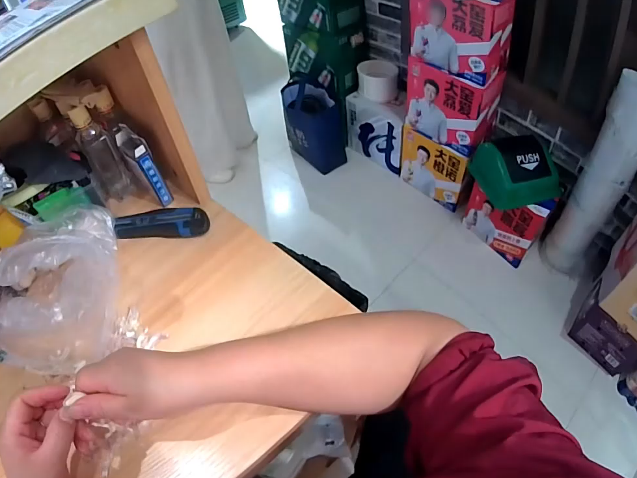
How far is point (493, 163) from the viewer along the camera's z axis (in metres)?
1.144

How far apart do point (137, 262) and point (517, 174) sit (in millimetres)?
1108

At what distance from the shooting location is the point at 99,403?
0.256 metres

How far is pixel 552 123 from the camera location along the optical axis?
112.1cm

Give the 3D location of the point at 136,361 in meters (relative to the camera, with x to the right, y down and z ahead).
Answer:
(-0.137, 0.093, 0.272)

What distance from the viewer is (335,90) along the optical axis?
58.82 inches

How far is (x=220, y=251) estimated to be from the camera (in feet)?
1.467

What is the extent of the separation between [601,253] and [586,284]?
0.131 m

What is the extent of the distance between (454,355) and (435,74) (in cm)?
107.9

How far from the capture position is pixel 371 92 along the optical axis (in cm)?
146.4

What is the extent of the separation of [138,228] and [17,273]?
186 millimetres

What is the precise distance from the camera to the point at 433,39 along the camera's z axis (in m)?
1.076

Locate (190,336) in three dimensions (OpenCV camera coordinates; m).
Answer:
(-0.130, 0.099, 0.384)

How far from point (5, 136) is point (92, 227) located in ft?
0.829

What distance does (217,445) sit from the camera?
12.37 inches

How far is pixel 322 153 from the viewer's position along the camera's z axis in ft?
5.155

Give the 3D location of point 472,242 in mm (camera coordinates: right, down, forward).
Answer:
(567, 1, 1386)
